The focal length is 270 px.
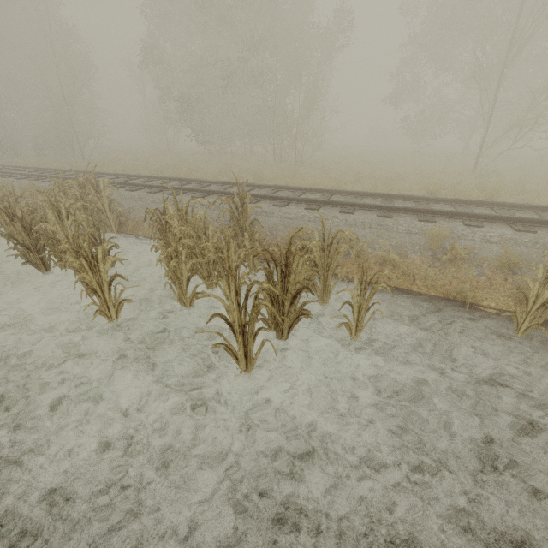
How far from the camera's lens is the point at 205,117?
22.7 m

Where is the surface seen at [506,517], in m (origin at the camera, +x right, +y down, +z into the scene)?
(2.02, 2.12, 2.39)

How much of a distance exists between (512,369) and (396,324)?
1.55m

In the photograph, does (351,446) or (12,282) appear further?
(12,282)

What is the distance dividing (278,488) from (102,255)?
4.01 meters

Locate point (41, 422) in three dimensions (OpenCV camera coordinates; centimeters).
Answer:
(-271, 173, 320)

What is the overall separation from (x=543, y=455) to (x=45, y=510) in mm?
4843

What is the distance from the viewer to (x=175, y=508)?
2.47 m

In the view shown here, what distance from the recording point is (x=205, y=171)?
50.6ft

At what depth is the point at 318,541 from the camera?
2.26 meters

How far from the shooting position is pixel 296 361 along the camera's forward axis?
397cm

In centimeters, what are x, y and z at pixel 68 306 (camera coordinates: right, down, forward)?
(-399, 62, 533)

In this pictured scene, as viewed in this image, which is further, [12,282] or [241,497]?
[12,282]

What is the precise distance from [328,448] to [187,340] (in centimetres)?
260

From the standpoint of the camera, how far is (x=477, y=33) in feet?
51.6

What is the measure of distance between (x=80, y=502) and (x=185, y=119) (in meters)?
23.6

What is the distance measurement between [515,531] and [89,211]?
9568mm

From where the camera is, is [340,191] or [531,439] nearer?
[531,439]

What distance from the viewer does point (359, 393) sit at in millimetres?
3496

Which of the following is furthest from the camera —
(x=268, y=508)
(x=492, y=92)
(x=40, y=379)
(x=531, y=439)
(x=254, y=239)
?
(x=492, y=92)

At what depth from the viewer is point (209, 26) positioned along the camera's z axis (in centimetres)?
1675

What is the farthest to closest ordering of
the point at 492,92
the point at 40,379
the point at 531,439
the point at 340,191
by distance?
the point at 492,92 → the point at 340,191 → the point at 40,379 → the point at 531,439

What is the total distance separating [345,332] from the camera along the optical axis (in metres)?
4.49
